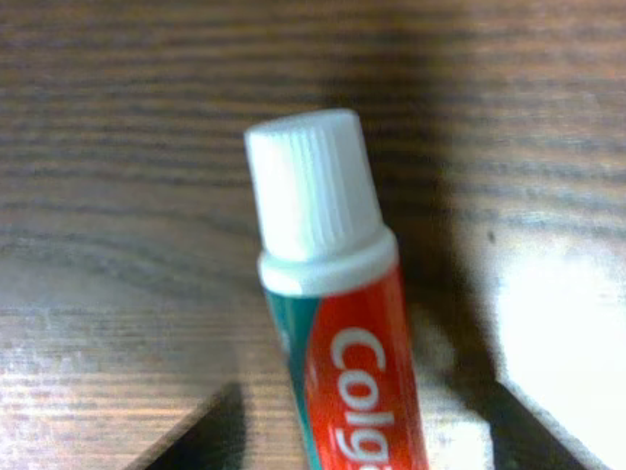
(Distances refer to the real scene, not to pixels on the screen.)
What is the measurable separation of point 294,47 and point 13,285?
74 millimetres

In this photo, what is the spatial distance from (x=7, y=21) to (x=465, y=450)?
0.12m

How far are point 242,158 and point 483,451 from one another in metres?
0.08

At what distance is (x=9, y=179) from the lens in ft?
0.30

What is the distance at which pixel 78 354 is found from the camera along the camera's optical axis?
103 millimetres

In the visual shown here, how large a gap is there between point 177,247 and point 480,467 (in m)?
0.08

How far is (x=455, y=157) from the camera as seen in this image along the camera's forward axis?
80mm

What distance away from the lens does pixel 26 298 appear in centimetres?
10.0

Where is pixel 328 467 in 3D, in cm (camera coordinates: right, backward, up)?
(0.3, -8.0, -4.0)

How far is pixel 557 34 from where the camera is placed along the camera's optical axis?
0.233 feet

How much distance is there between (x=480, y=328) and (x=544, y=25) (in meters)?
0.06

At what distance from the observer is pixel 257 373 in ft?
0.33

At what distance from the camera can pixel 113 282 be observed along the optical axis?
9.6cm

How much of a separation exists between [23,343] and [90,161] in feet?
0.14

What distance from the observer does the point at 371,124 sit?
0.08 metres

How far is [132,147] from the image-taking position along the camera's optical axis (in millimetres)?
87

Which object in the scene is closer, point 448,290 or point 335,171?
point 335,171

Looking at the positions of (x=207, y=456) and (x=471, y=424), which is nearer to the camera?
(x=207, y=456)

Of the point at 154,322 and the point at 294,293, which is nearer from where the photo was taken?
the point at 294,293

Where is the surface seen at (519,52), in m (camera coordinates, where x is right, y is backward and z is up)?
(0.033, -0.073, 0.029)

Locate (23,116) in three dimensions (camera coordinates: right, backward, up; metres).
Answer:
(-0.051, -0.087, 0.021)
